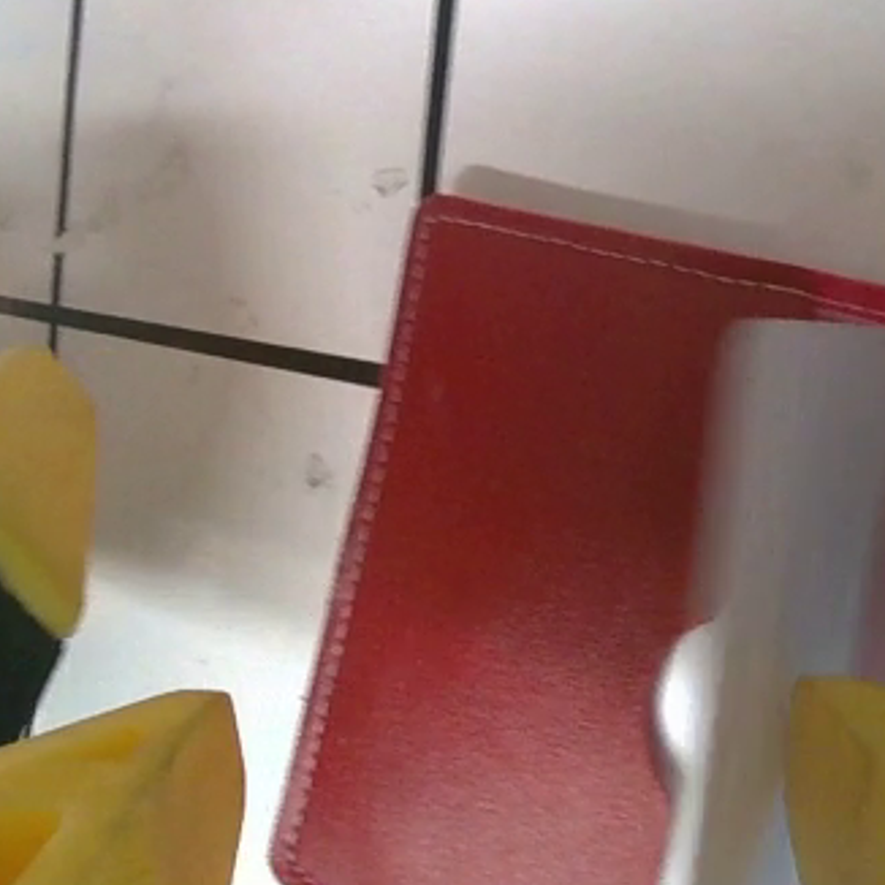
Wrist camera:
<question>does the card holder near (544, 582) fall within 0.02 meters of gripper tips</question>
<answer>No.</answer>
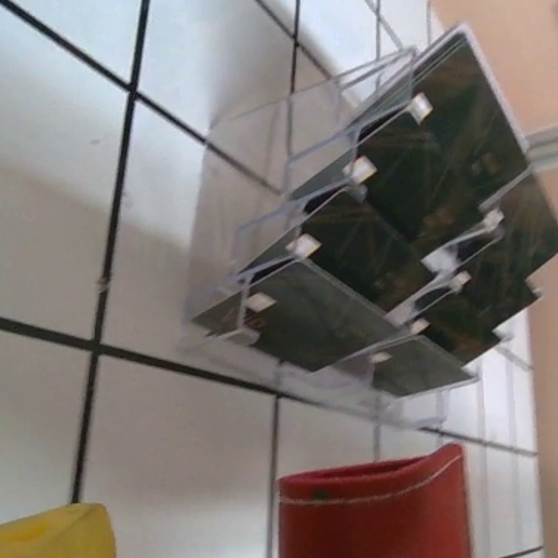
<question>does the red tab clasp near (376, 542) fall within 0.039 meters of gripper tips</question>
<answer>Yes.</answer>
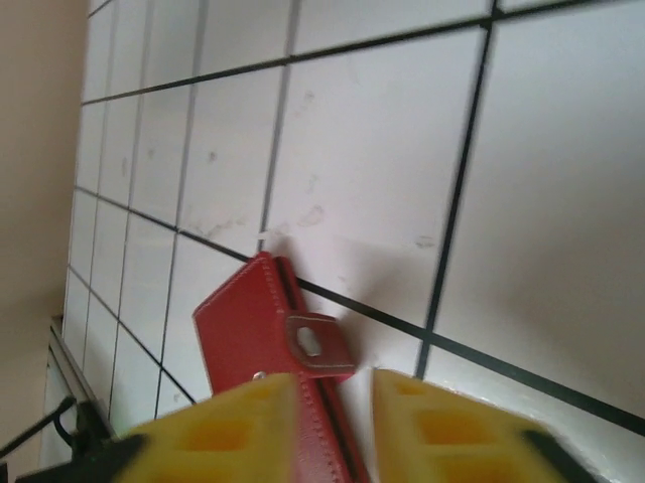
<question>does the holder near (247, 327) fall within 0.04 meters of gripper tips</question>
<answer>No.</answer>
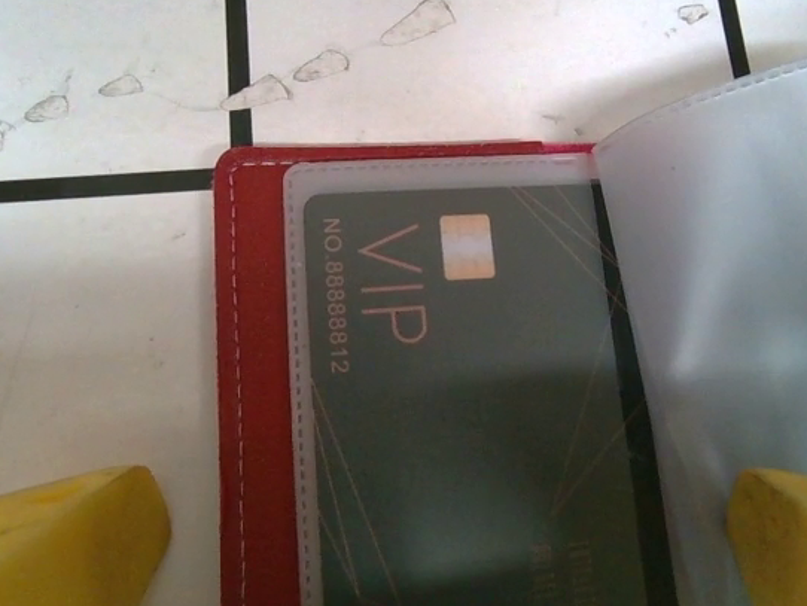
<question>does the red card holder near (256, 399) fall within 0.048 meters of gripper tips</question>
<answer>Yes.</answer>
